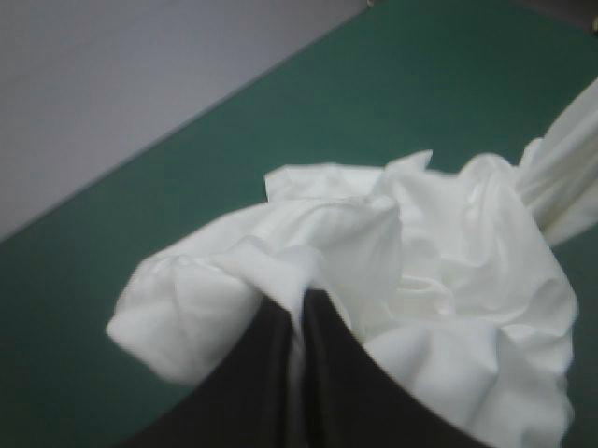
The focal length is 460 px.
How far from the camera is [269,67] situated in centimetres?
63.4

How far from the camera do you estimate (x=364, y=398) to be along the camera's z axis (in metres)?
0.071

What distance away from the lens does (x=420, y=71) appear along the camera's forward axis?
1.998 feet

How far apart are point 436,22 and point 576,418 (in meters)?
0.545

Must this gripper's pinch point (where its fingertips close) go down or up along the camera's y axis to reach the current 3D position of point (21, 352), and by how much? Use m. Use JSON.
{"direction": "down", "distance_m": 0.096}

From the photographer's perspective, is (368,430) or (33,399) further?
(33,399)

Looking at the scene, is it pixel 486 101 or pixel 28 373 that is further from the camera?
pixel 486 101

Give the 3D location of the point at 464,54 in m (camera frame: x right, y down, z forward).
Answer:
(0.228, -0.198, 0.628)

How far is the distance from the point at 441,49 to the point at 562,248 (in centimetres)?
33.2

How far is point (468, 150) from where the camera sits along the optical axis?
511mm

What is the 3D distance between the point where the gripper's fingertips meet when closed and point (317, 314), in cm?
2.1

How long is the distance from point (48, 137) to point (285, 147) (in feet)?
0.921

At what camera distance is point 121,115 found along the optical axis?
0.571m

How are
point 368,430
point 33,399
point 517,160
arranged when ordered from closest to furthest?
1. point 368,430
2. point 33,399
3. point 517,160

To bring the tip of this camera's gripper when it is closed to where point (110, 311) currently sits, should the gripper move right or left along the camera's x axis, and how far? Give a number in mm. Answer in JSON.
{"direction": "left", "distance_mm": 165}

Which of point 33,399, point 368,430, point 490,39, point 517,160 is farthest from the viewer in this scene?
point 490,39

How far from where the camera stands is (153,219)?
1.548ft

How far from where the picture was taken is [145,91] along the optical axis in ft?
1.966

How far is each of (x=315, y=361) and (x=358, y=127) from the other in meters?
0.481

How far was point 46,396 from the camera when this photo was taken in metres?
0.370

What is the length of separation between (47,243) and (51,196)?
0.205 ft

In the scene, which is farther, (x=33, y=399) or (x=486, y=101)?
(x=486, y=101)

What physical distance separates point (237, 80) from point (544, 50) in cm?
41.2

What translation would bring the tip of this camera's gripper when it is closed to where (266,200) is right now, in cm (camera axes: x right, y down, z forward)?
(-3.1, -3.2, 35.8)

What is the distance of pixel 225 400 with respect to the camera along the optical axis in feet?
0.228

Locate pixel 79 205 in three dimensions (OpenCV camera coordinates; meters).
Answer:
(-0.226, 0.005, 0.489)

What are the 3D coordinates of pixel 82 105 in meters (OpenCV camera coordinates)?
(-0.258, -0.117, 0.566)
